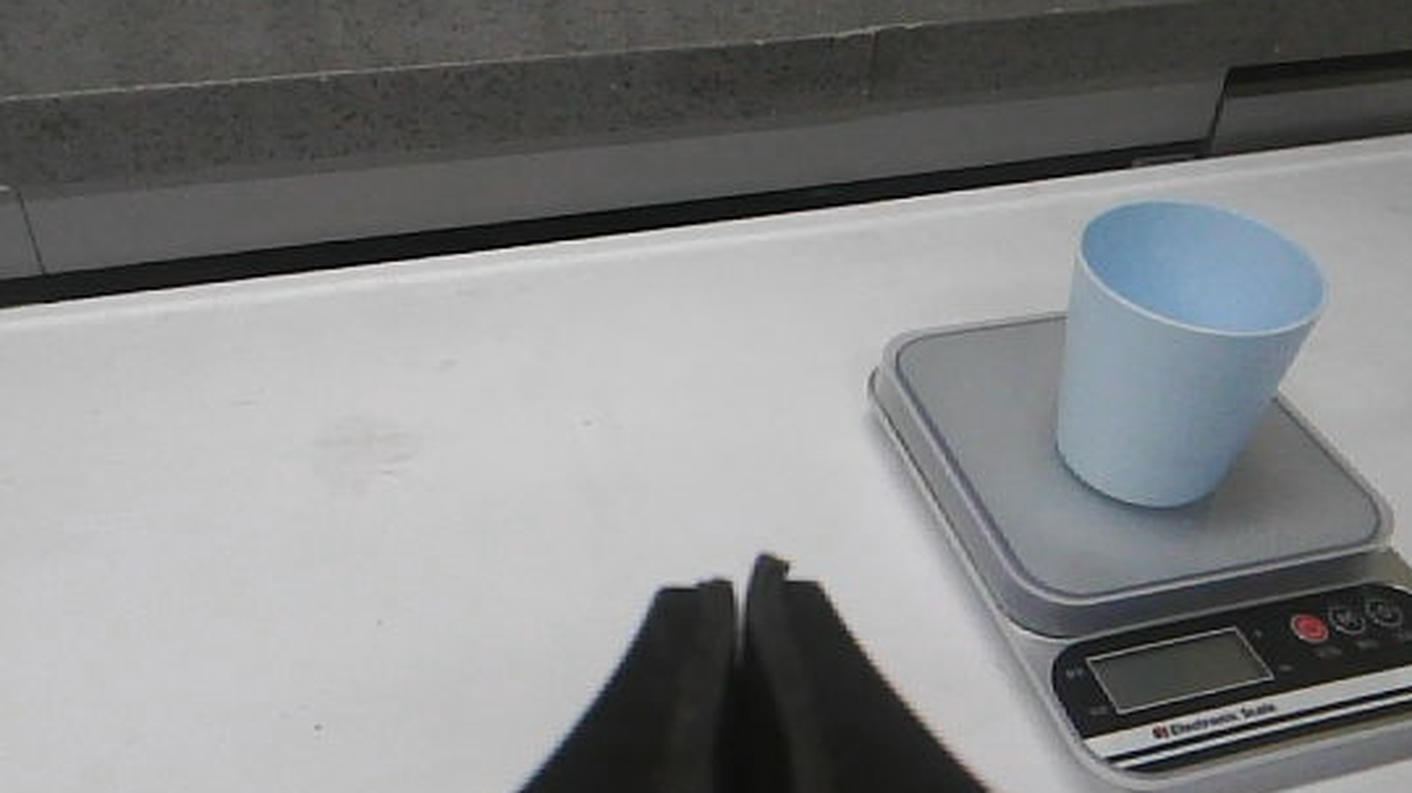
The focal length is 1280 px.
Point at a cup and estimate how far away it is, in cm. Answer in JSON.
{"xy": [1180, 286], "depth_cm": 44.3}
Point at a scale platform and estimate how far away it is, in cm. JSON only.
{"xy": [1243, 626], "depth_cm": 41.6}
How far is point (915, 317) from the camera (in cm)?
57.9
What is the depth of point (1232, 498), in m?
0.44
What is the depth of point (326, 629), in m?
0.42
